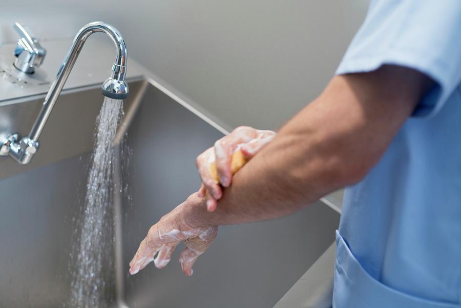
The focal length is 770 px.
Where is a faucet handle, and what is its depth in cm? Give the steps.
Pixel: (27, 51)
Opposite edges: (18, 22), (32, 72)
Size in pixels = √((32 - 18)² + (72 - 22)²) = 52 px
Actual size ≈ 9.5 cm
Depth = focal length × actual size / size in pixels = 770 × 9.5 / 52 = 140.7 cm
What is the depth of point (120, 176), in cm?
165.1
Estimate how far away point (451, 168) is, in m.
0.917
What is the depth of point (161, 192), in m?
1.615
